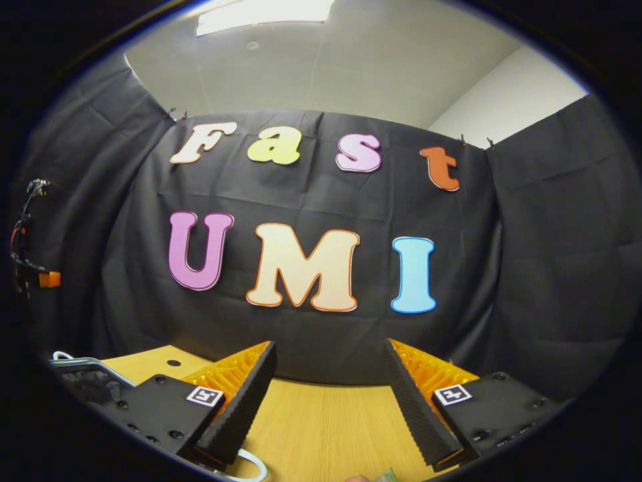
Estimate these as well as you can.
How much distance separates the camera from the point at column 332, row 341? Tell me briefly. Roughly 62.5 centimetres from the viewpoint.
Quick one: depth of the point at column 412, row 124? Answer in a sentence. It's roughly 199.1 centimetres from the lens.
how far away is the point at column 500, row 233 from the camera in this shot
Tell me briefly. About 76.7 centimetres from the camera.
